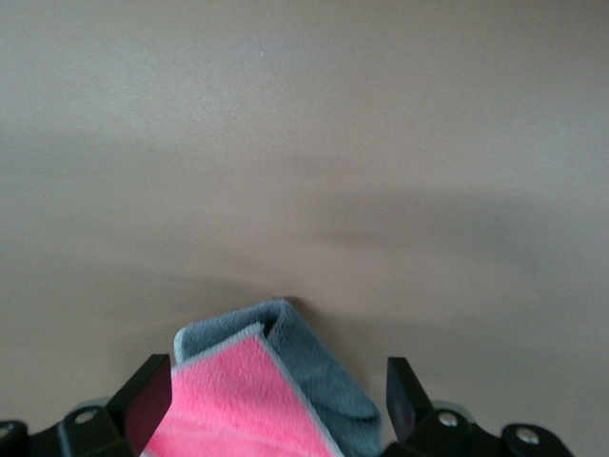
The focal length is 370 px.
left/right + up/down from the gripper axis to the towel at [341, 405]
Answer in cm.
3 centimetres to the right, then 5 centimetres down

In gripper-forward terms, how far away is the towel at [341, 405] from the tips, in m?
0.04 metres

